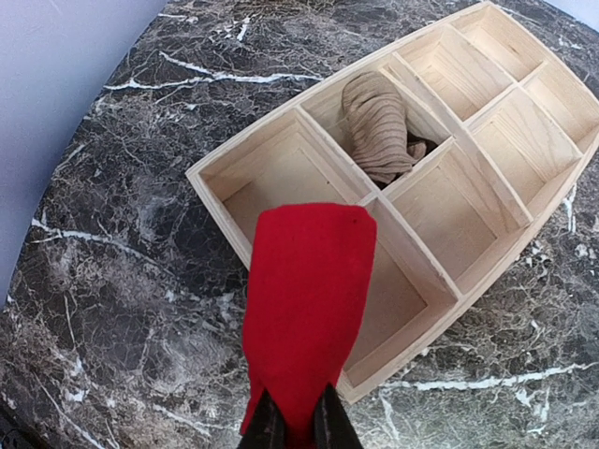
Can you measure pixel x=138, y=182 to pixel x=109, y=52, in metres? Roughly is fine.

About 0.18 m

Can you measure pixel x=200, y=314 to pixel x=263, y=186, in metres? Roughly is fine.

About 0.10 m

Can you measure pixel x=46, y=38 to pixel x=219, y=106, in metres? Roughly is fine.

About 0.21 m

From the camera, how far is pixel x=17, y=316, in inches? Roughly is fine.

About 9 in

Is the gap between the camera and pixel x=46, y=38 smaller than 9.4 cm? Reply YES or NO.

NO

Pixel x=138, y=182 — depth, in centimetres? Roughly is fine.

About 25 cm

